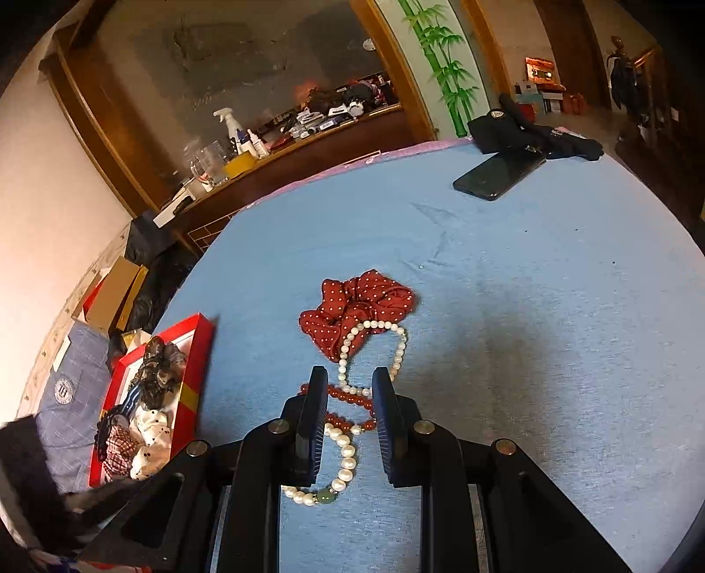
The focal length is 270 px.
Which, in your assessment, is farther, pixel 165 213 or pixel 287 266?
pixel 165 213

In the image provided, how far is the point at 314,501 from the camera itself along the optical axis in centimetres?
14.8

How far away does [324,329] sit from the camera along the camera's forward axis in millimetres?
232

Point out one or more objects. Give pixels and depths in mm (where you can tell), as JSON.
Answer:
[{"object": "black phone", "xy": [498, 176], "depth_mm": 304}, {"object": "red dotted scrunchie", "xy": [357, 309], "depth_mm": 227}, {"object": "larger pearl bracelet", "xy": [348, 454]}, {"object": "red box", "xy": [198, 353], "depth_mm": 303}, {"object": "red bead bracelet", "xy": [348, 399]}, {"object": "small pearl bracelet", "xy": [399, 348]}]

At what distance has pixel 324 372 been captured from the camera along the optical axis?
4.49 inches

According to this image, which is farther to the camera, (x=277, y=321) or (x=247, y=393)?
(x=277, y=321)

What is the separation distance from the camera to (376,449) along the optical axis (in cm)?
16.6

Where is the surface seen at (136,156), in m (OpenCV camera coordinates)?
(-1.050, -0.738, 0.882)

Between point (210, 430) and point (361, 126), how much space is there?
722 mm

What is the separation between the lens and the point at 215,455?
0.222ft

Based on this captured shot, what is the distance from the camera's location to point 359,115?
0.535 m

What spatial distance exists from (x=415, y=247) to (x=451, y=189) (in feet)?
0.432

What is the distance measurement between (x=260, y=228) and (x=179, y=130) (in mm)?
911

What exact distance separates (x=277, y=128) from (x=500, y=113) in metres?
0.740

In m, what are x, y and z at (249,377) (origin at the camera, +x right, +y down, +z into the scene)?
(-0.102, 0.076, 0.261)

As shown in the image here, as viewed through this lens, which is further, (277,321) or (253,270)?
(253,270)

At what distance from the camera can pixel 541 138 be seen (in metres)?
0.295

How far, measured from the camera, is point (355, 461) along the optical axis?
165 millimetres
